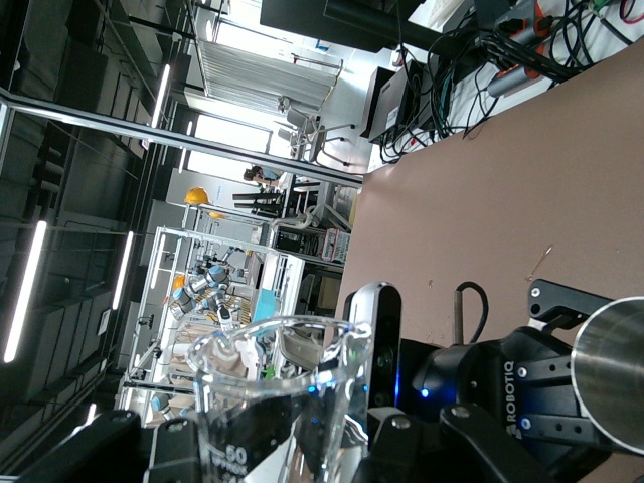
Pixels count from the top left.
Which is closest to the camera between point (368, 274) and point (532, 162)?
(1) point (368, 274)
(2) point (532, 162)
2
Figure out whether point (335, 342) or point (230, 413) is nearer the camera.
(1) point (230, 413)
(2) point (335, 342)
1
What's the distance from my viewpoint to point (612, 334)?
(1) 2.9 inches
(2) 13.2 inches
(3) 6.2 inches
3
What's the length of the vector from point (532, 162) to point (368, 274)?
(1) 25.4 inches
(2) 17.8 inches
1
I need to know which of point (432, 468) and point (283, 370) is farther from the camera.
(1) point (283, 370)
(2) point (432, 468)
1
